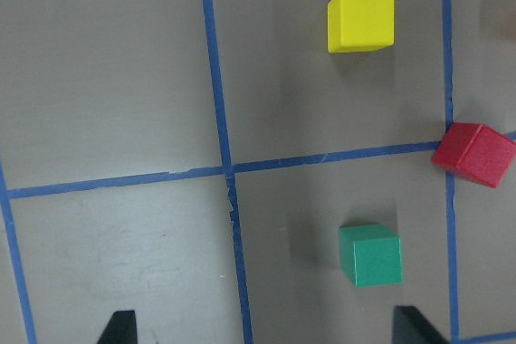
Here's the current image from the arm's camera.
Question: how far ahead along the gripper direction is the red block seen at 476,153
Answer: About 25.2 cm along the axis.

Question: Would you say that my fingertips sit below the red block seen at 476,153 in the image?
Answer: Yes.

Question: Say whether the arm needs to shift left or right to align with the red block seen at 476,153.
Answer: Looks like right.

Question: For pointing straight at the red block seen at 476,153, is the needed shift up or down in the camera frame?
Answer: The answer is up.

